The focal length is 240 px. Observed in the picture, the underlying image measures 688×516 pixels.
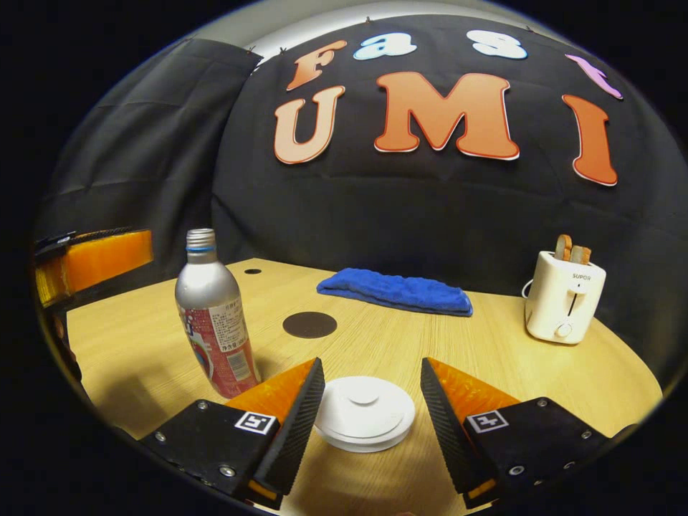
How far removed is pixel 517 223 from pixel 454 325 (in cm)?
31.8

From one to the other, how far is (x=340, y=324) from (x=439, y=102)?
643 mm

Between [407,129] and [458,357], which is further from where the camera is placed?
[407,129]

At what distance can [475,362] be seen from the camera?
25.8cm

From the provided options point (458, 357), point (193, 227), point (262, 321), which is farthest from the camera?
point (193, 227)

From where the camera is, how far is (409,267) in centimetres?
60.6

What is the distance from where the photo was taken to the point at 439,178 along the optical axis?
49.7cm

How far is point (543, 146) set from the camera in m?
0.318

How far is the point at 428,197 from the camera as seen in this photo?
1.723 feet

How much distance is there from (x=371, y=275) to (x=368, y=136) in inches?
16.99

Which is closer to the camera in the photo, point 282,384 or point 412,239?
point 282,384

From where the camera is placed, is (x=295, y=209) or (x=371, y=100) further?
(x=295, y=209)

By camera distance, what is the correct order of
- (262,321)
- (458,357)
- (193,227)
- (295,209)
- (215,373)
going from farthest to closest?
(193,227), (295,209), (262,321), (458,357), (215,373)

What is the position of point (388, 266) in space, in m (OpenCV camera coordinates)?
(0.123, 0.026, 0.631)

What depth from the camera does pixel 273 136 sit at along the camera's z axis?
703 mm

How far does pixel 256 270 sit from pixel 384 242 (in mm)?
437

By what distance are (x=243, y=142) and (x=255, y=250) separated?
1.678 ft

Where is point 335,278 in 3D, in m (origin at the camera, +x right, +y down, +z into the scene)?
(-0.023, 0.058, 0.571)

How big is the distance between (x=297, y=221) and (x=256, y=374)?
0.572 m

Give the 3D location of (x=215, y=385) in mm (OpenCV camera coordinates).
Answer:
(-144, 152, 182)

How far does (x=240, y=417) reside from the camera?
0.067 metres

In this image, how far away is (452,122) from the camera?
0.429m

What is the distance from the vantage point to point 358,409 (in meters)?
0.135
